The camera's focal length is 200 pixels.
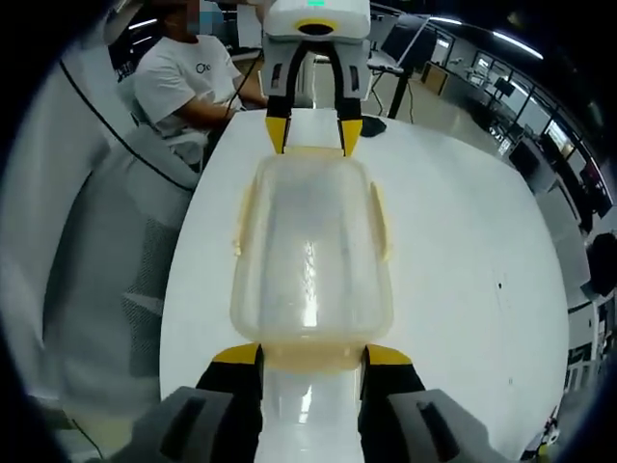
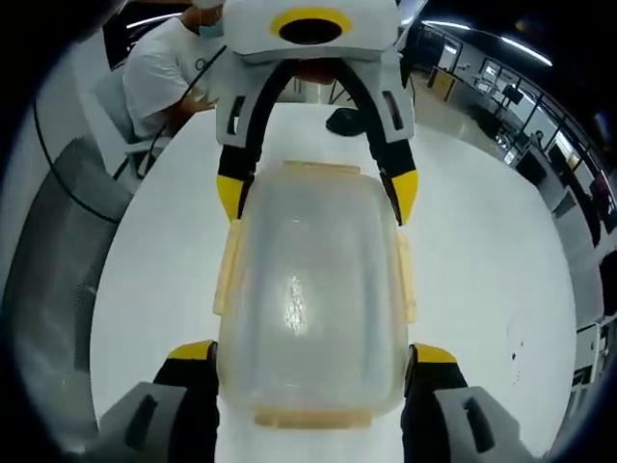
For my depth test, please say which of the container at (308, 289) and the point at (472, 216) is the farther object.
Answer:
point at (472, 216)
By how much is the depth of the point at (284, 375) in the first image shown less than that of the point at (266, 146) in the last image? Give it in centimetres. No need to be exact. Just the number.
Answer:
8
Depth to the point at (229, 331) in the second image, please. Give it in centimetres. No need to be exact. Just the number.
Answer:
11
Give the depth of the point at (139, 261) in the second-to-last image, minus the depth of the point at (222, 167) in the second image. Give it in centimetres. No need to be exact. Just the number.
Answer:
11
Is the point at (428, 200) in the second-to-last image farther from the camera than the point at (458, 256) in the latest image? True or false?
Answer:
True
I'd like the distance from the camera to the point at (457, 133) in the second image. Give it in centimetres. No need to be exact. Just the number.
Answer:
191
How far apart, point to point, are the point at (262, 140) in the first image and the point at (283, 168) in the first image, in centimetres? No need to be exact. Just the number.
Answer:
25
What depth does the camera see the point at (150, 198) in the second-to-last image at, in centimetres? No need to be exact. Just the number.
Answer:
26
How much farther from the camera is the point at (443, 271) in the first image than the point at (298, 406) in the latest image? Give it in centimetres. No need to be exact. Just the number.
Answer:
18
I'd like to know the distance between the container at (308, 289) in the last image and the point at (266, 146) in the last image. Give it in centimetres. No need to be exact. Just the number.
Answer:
24
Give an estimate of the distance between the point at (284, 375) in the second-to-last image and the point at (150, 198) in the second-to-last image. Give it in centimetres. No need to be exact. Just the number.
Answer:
34
